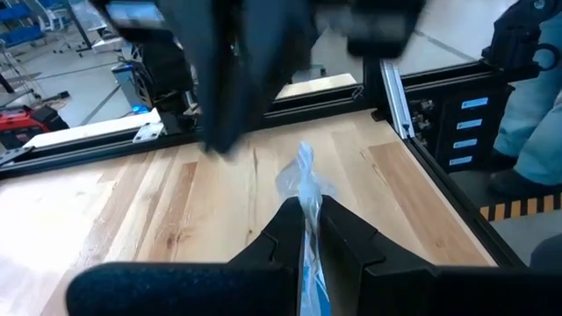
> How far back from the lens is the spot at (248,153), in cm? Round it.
47 cm
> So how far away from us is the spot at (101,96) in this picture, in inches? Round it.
127 in
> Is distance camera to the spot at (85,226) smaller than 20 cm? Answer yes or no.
no
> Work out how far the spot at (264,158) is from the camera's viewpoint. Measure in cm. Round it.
45 cm
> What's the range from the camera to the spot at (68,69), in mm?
4018 mm
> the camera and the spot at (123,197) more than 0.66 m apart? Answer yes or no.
no
